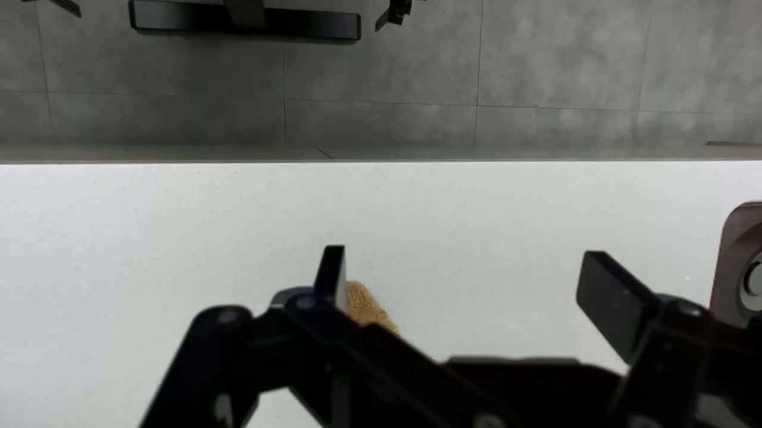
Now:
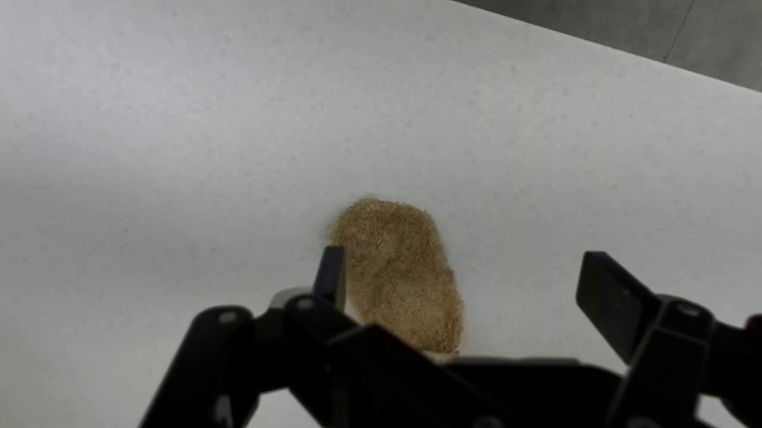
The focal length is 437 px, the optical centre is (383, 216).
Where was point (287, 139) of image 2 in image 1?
[258, 268]
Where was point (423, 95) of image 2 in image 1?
[333, 216]
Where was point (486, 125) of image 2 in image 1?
[375, 221]
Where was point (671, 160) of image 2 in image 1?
[477, 207]
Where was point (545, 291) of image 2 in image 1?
[442, 302]
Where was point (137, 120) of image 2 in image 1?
[153, 290]
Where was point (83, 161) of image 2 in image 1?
[116, 332]
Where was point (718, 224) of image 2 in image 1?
[515, 231]
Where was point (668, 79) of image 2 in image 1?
[458, 168]
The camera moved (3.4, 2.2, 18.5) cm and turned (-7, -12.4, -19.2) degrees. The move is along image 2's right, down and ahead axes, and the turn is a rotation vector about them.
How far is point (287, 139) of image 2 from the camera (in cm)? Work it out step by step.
In image 1: (258, 268)
Lens distortion: small
Without the rotation = (258, 268) rotated by (7, 12.4, 19.2) degrees = (353, 187)
Disparity in x = 353 - 287 = 66 px
Pixels from centre = 353 - 383 = -30 px
Depth = (focal length * move right - pixels from centre * move ahead) / disparity = (437 * 3.4 - (-30) * 18.5) / 66 = (1485.8 - (-555)) / 66 = 2040.8 / 66 = 30.9 cm
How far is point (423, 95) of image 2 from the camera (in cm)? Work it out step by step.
In image 1: (333, 216)
Lens distortion: small
Without the rotation = (333, 216) rotated by (7, 12.4, 19.2) degrees = (438, 162)
Disparity in y = 162 - 95 = 67 px
Pixels from centre = 162 - 216 = -54 px
Depth = (focal length * move down - pixels from centre * move ahead) / disparity = (437 * 2.2 - (-54) * 18.5) / 67 = (961.4 - (-999)) / 67 = 1960.4 / 67 = 29.3 cm
